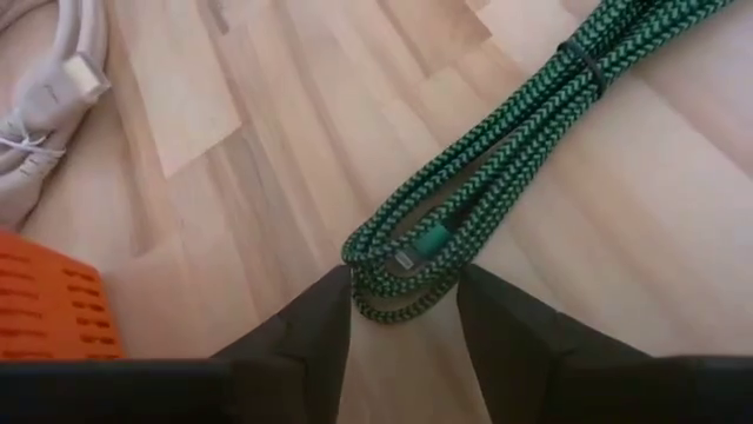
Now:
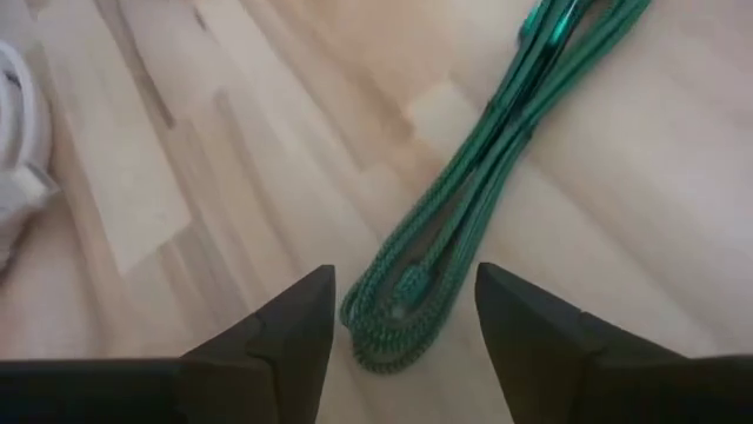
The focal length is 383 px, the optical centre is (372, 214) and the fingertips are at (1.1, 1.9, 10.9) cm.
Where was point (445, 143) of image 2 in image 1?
[525, 48]
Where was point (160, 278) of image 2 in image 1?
[206, 182]
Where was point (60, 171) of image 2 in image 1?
[112, 75]
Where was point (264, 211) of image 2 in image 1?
[317, 117]
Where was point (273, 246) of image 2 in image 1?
[324, 153]
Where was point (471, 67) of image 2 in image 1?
out of view
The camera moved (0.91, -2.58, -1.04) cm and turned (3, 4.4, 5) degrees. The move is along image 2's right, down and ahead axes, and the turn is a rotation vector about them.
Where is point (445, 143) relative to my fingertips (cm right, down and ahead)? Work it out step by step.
Same point in image 1: (525, 48)
Lens distortion: small
Without the rotation = (525, 48) rotated by (-3, -4.4, -5) degrees = (476, 64)
Parallax in y = 64 - 143 = -79 px
Pixels from centre = 64 - 214 = -150 px
Depth = (focal length * move down - pixels from centre * move ahead) / parallax = (383 * (-2.58) - (-150) * (-1.04)) / (-79) = (-988.14 - 156) / (-79) = -1144.14 / (-79) = 14.5 cm
Right of the camera = (x - centre x) * depth / focal length = (445 - 372) * 14.5 / 383 = 2.8 cm
Down from the camera = (y - centre y) * depth / focal length = (143 - 214) * 14.5 / 383 = -2.7 cm
From the fingertips = (right, down, depth) - fingertips = (2.8, -2.7, 14.5) - (1.1, 1.9, 10.9) = (1.7, -4.6, 3.6) cm
Between the fingers? no
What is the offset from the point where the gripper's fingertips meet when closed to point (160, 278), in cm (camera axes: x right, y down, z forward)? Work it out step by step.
Same point in image 1: (206, 182)
Lens distortion: small
Without the rotation = (206, 182) rotated by (-3, -4.4, -5) degrees = (169, 218)
Parallax in y = 218 - 278 = -60 px
Pixels from centre = 218 - 214 = 4 px
Depth = (focal length * move down - pixels from centre * move ahead) / parallax = (383 * (-2.58) - 4 * (-1.04)) / (-60) = (-988.14 - (-4.16)) / (-60) = -983.98 / (-60) = 16.4 cm
Right of the camera = (x - centre x) * depth / focal length = (160 - 372) * 16.4 / 383 = -9.1 cm
Down from the camera = (y - centre y) * depth / focal length = (278 - 214) * 16.4 / 383 = 2.7 cm
From the fingertips = (right, down, depth) - fingertips = (-9.1, 2.7, 16.4) - (1.1, 1.9, 10.9) = (-10.2, 0.8, 5.5) cm
Between the fingers? no
